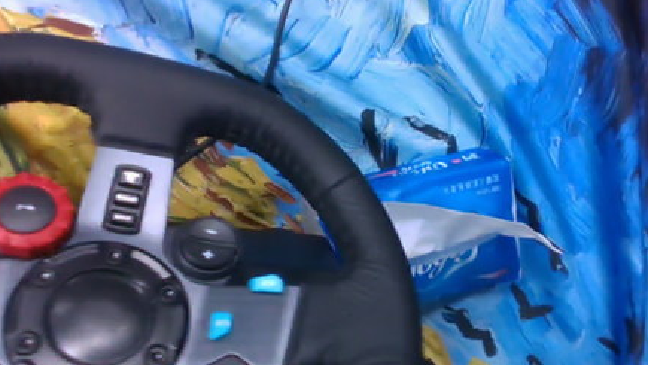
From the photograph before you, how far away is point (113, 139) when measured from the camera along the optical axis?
0.312 metres

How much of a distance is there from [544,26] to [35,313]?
367 mm

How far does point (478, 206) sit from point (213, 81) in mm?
200

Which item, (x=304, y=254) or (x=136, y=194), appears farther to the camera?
(x=304, y=254)

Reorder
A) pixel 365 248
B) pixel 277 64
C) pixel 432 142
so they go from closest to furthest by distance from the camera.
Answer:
pixel 365 248, pixel 277 64, pixel 432 142

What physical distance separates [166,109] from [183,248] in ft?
0.217

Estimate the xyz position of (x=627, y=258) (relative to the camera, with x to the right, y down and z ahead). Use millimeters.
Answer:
(238, 59, 509)

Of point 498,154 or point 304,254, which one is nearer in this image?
point 304,254

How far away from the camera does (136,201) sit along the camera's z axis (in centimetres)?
30.4

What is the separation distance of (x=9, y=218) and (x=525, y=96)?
342mm

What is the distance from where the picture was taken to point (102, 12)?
15.58 inches

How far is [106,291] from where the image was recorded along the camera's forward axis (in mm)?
280

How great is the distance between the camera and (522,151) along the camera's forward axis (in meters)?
0.483

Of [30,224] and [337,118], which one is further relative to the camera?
[337,118]

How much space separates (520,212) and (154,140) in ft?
0.959

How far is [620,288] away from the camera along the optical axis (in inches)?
20.78

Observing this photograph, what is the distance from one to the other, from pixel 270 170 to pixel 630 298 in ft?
1.010

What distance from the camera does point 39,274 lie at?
0.275 m

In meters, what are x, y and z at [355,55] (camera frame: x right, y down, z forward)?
(0.021, -0.082, 0.440)

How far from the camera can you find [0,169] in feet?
1.333

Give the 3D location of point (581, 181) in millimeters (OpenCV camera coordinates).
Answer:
(200, -1, 509)

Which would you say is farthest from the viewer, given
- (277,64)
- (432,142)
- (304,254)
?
(432,142)

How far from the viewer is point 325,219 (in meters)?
0.328
